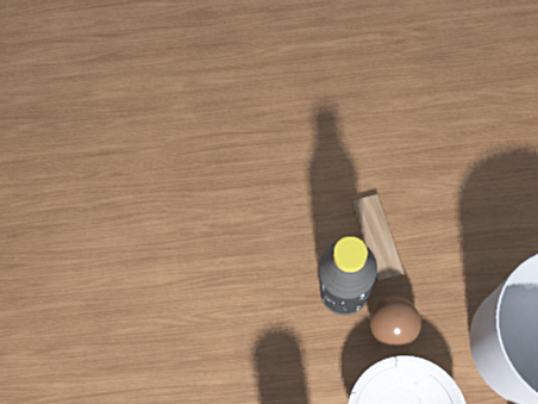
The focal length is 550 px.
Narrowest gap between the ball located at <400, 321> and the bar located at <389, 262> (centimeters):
3.0
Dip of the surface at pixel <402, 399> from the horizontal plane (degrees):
0
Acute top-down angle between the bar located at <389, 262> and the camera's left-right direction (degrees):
77
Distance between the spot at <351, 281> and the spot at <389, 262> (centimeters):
14.7
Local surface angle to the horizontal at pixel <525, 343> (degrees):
0
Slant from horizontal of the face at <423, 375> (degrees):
61
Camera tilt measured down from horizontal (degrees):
68
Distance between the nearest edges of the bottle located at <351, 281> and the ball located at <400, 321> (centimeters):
1.2
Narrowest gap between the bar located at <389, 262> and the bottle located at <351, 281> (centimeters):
1.2
